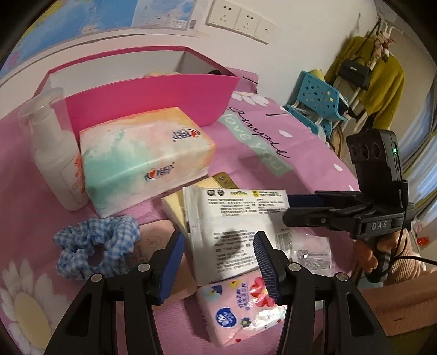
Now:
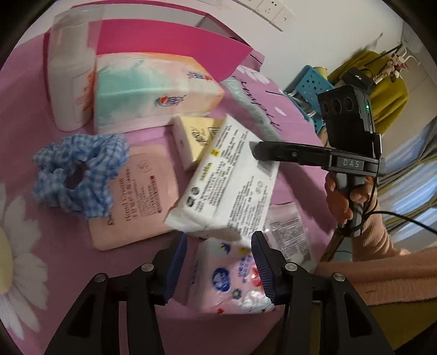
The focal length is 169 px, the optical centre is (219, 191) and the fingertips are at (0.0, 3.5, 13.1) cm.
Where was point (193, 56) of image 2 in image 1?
[178, 106]
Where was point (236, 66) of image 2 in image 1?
[227, 101]
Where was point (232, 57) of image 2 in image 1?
[219, 93]
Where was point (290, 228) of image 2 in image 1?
[316, 259]
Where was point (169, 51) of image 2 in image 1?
[151, 107]
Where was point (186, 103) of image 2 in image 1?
[178, 167]
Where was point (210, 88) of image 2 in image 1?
[199, 146]
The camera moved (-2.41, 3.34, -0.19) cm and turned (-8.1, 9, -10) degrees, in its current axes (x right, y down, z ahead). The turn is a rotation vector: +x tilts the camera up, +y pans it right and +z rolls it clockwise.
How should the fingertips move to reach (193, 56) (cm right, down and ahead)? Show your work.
Match in image 1: (178, 106)
Lens distortion: too large to triangulate
Estimated depth ≈ 17.0 cm
Right of the camera ≈ -3.5 cm
Down from the camera ≈ -18.1 cm
From the fingertips = (right, down, depth) − fingertips = (-3.5, -18.1, 17.0) − (0.0, 3.5, 13.1) = (-3.5, -21.6, 3.9) cm
If I closed now, would that point be between the fingertips? no
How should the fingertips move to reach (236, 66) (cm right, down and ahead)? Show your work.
Match in image 1: (227, 101)
Lens distortion: too large to triangulate
Estimated depth ≈ 22.3 cm
Right of the camera ≈ 2.9 cm
Down from the camera ≈ -21.0 cm
From the fingertips = (right, down, depth) − fingertips = (2.9, -21.0, 22.3) − (0.0, 3.5, 13.1) = (2.9, -24.5, 9.2) cm
If I closed now, would that point be between the fingertips? no
